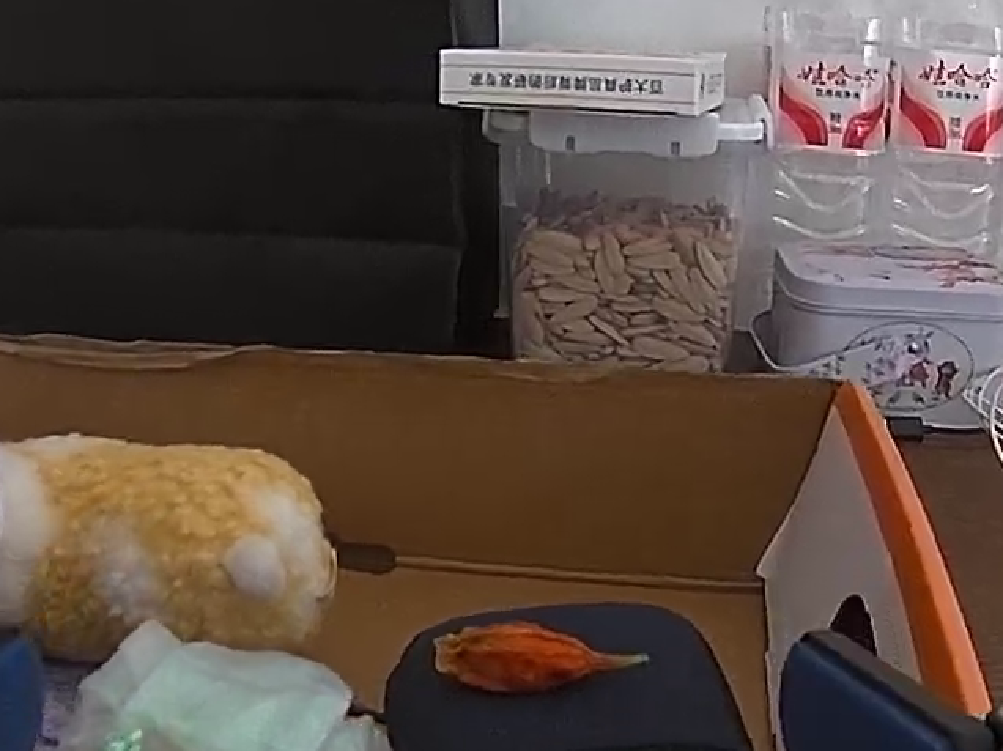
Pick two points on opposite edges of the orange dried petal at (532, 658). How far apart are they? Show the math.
True size: about 4.2 cm
Edge pixels: (433, 658), (643, 658)
Size in pixels = 643 - 433 = 210 px
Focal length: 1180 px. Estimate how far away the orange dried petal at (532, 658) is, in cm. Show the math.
Depth = focal length * true size / size in pixels = 1180 * 4.2 / 210 = 23.6 cm
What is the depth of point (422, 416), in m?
0.347
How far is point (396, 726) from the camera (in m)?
0.224
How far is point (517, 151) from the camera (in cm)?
49.2
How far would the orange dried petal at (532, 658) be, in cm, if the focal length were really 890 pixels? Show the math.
Depth = focal length * true size / size in pixels = 890 * 4.2 / 210 = 17.8 cm
